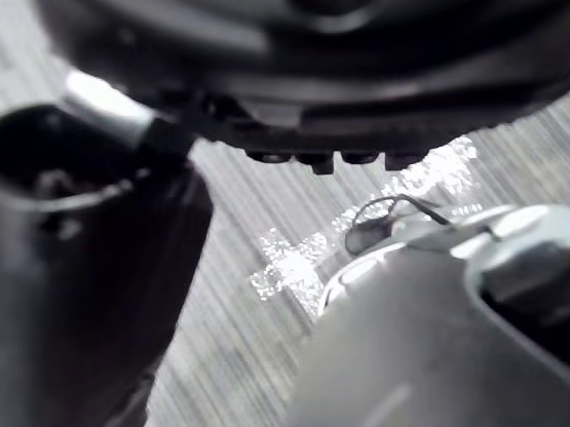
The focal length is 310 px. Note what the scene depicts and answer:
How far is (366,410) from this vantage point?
0.112 meters

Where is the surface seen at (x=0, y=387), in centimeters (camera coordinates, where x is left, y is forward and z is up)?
(5.6, 6.3, -3.5)

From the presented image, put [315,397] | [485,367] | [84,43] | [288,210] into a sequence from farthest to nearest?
[288,210], [315,397], [485,367], [84,43]

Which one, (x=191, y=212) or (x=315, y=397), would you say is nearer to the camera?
(x=191, y=212)

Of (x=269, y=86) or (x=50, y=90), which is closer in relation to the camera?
(x=269, y=86)

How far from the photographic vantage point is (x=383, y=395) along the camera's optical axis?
11.3 cm

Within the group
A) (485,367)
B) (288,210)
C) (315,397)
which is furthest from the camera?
(288,210)

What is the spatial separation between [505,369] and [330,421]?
67mm

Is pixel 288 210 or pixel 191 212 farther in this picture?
pixel 288 210

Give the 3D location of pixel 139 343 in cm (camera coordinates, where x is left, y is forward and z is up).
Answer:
(3.3, 7.3, -3.0)

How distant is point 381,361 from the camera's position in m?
0.126

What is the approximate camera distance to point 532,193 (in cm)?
58.6

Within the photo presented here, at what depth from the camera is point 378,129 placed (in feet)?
0.212

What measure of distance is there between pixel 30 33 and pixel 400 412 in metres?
1.023

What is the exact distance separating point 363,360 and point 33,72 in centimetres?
94.9

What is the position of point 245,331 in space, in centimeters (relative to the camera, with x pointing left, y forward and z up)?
(8.3, 67.6, -25.5)

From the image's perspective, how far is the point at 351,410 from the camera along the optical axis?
118 mm

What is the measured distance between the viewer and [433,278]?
148 millimetres

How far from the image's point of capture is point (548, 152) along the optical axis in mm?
585

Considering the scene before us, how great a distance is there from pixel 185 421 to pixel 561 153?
38.00 inches

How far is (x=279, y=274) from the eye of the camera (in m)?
0.666

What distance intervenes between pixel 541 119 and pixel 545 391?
0.715 m

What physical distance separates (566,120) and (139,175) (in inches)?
31.74
